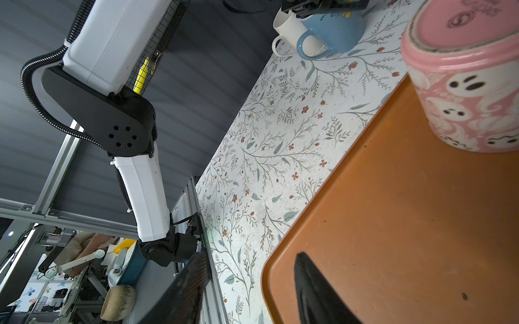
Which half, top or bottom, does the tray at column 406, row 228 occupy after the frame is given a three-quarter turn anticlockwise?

Bottom.

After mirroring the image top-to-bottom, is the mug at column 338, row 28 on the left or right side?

Right.

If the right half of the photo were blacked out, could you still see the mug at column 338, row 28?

No.

